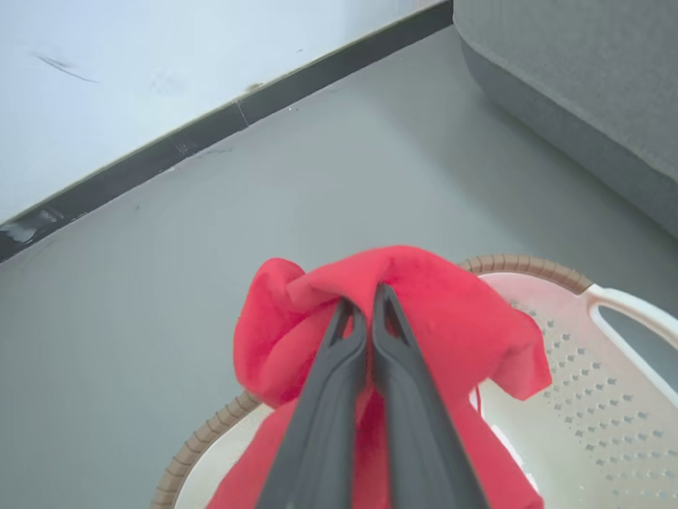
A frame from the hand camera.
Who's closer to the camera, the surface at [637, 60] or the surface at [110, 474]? surface at [637, 60]
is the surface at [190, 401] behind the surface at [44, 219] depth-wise no
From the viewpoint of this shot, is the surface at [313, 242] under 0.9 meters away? yes
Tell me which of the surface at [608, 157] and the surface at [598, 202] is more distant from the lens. surface at [598, 202]
